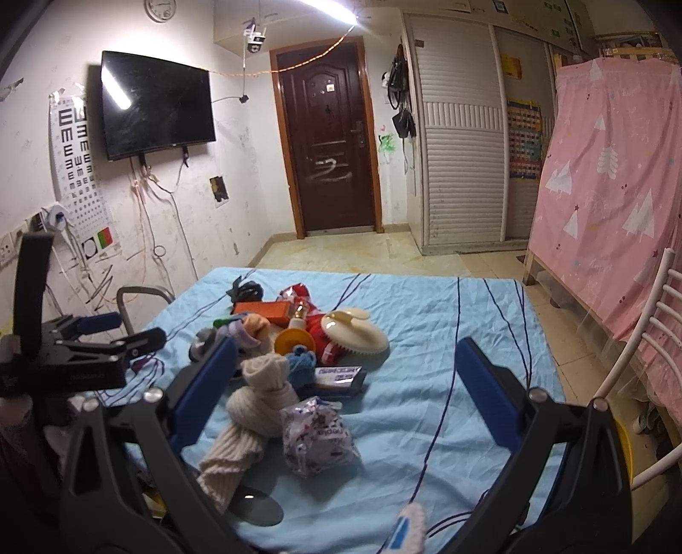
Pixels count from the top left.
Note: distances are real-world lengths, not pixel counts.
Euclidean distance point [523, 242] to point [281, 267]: 2.2 meters.
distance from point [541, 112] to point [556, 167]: 0.9 meters.
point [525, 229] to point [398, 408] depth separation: 1.8 meters.
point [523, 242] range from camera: 2.0 meters.
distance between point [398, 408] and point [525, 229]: 2.4 meters.
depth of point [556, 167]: 1.1 meters.
